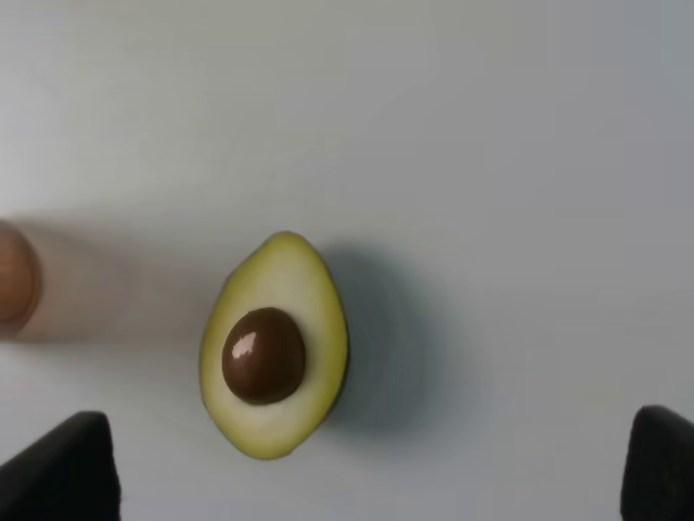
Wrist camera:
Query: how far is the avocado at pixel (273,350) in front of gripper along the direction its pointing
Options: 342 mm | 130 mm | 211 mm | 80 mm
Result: 130 mm
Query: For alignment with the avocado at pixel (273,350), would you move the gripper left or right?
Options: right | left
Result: left
